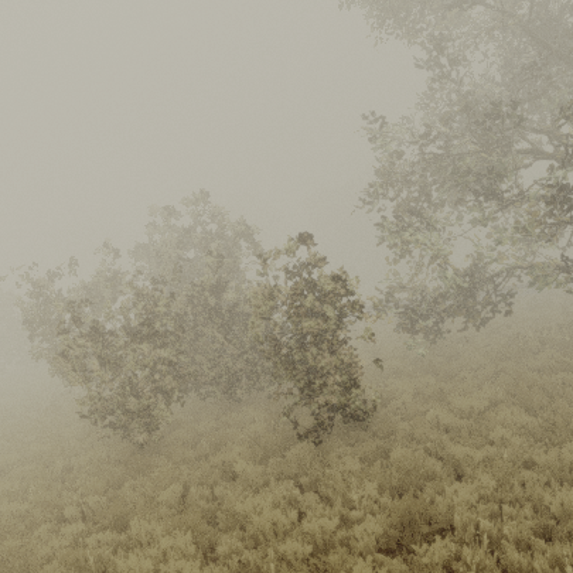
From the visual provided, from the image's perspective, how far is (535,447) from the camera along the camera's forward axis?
8.60 m

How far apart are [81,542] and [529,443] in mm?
7887

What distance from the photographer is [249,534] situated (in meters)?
6.68

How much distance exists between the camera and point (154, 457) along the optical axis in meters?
9.97

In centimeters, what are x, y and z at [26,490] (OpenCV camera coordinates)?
(-570, 447, 907)

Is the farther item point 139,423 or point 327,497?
point 139,423

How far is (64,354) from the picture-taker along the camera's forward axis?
10236 millimetres

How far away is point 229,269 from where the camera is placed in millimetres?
16091

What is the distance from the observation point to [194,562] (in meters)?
6.04

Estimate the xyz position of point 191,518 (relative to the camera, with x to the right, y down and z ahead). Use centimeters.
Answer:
(-144, 347, 650)

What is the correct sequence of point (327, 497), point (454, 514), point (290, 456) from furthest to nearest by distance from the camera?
1. point (290, 456)
2. point (327, 497)
3. point (454, 514)

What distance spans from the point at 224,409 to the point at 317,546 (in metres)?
7.26

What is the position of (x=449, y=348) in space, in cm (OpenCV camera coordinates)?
(552, 222, 1667)

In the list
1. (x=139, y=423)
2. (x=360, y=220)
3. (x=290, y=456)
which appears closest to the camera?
(x=290, y=456)

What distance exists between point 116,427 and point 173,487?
404 cm

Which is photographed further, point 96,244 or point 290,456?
point 96,244

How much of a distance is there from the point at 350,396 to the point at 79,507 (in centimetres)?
565

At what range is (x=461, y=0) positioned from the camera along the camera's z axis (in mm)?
12773

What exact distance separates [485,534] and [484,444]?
2.95m

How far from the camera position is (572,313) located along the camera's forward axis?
63.3 feet

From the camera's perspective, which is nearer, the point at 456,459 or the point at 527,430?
the point at 456,459

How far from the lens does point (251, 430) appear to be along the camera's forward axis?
10.9 m
